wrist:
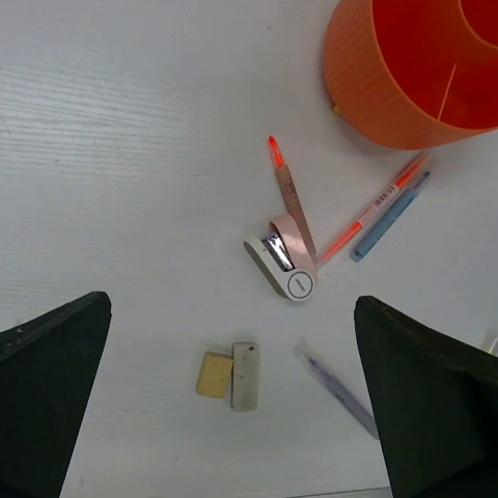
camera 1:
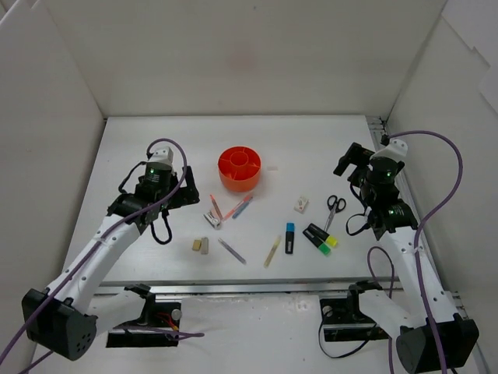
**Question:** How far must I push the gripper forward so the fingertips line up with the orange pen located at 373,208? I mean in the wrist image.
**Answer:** 17 cm.

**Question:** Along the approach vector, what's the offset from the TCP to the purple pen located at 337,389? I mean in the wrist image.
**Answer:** Roughly 5 cm.

